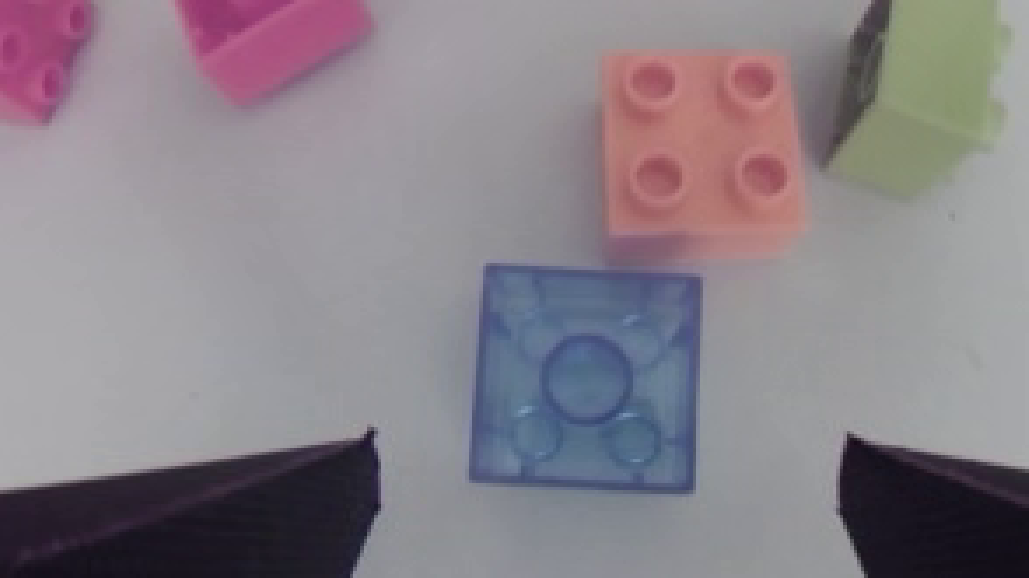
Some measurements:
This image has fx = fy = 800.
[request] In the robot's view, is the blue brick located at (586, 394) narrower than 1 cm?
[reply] No
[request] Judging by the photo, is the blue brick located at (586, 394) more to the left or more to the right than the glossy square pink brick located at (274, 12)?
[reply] right
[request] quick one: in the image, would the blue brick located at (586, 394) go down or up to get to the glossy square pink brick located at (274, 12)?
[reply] up
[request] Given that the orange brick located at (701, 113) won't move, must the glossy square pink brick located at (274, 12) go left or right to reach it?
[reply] right
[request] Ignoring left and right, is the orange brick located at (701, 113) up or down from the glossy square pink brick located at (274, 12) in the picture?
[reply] down
